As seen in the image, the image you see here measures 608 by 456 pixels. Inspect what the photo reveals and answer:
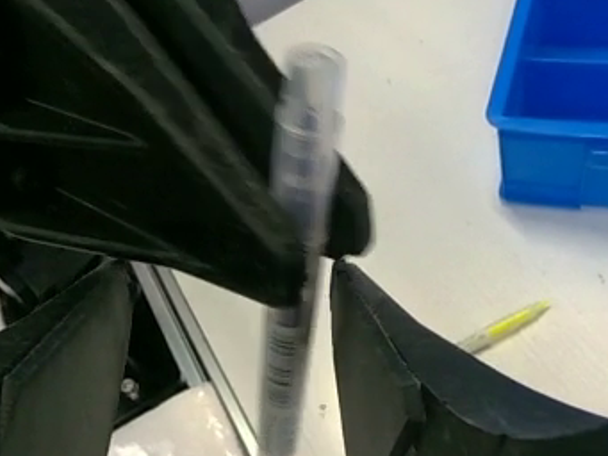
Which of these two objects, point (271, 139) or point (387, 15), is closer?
point (271, 139)

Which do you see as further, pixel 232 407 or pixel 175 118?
pixel 232 407

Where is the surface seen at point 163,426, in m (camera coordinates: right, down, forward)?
(-0.092, 0.129, 0.457)

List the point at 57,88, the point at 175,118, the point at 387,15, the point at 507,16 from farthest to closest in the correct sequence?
the point at 387,15 > the point at 507,16 > the point at 57,88 > the point at 175,118

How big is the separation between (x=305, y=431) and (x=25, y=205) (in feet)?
1.06

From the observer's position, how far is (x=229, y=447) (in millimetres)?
439

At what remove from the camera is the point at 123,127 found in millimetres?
124

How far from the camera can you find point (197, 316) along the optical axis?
0.51 meters

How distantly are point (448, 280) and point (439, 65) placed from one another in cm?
22.5

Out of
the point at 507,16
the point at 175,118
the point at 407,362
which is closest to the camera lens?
the point at 407,362

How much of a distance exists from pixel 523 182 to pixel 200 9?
0.40 m

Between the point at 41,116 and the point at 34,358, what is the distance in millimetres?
65

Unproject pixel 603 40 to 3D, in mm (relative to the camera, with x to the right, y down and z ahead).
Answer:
(238, -150, 565)

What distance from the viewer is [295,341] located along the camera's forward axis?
0.13 meters

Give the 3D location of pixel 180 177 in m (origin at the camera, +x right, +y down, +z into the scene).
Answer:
(-0.021, -0.009, 0.120)

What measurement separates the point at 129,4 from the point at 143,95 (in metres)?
0.02

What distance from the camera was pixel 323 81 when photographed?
0.10 m

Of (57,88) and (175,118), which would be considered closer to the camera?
(175,118)

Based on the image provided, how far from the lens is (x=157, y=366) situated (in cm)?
48.7

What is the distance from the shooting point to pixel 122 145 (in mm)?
125

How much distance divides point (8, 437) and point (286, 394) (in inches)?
2.94

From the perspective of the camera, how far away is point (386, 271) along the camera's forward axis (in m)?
0.50

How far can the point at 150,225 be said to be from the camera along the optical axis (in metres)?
0.13
